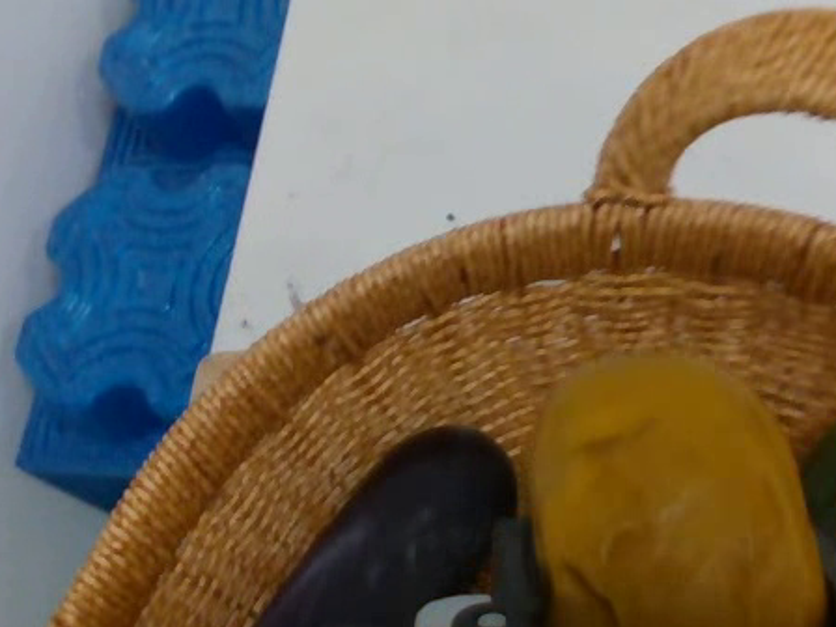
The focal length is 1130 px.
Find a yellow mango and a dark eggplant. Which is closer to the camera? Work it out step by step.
Yellow mango: at (682, 542), depth: about 16.2 cm
Dark eggplant: at (385, 562), depth: about 28.4 cm
Comparison: 16.2 < 28.4
Closer to the camera: yellow mango
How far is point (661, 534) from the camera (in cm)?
16.3
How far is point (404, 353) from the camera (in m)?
0.302
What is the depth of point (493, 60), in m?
0.411
